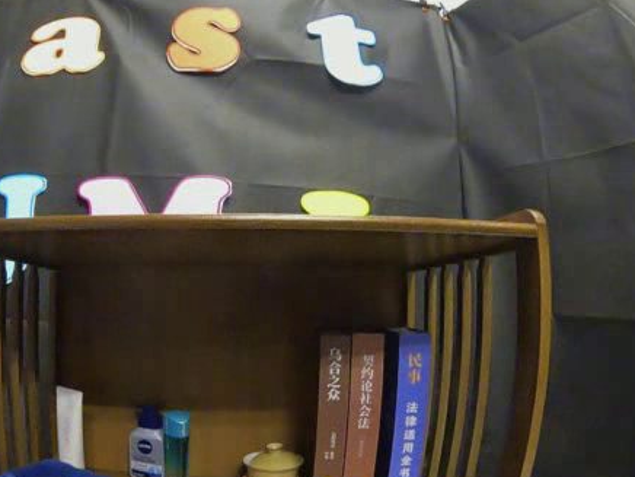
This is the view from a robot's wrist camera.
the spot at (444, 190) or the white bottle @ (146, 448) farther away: The spot at (444, 190).
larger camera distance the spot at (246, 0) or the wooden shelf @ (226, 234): The spot at (246, 0).
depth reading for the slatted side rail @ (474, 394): 18.9 in.
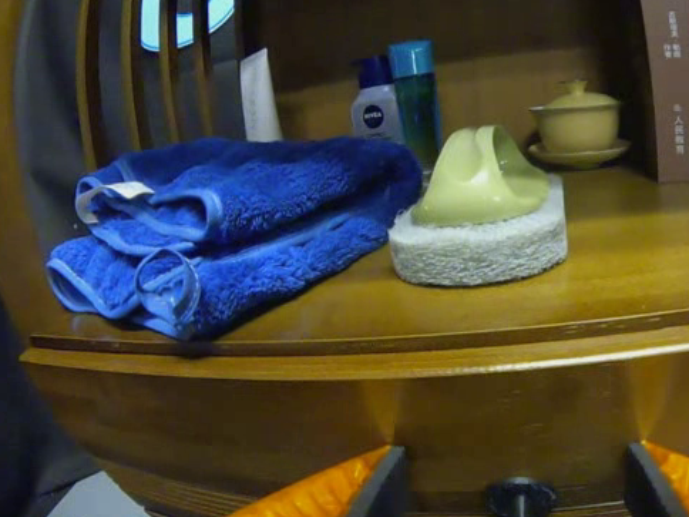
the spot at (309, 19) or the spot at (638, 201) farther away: The spot at (309, 19).
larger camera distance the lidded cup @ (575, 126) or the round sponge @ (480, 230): The lidded cup.
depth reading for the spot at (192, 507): 7.5 in.
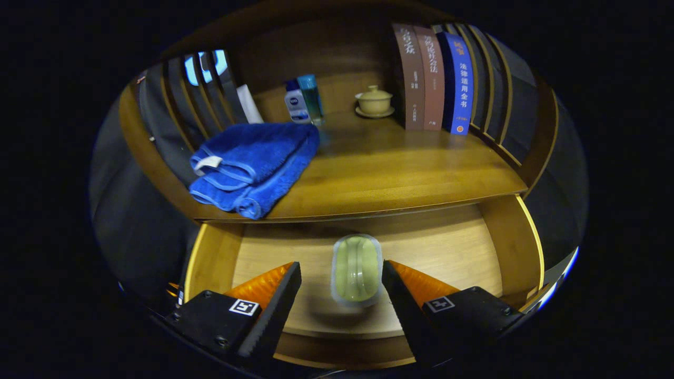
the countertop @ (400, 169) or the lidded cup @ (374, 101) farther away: The lidded cup.
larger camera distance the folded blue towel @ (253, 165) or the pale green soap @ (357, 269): The pale green soap.
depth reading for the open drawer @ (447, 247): 9.3 in.
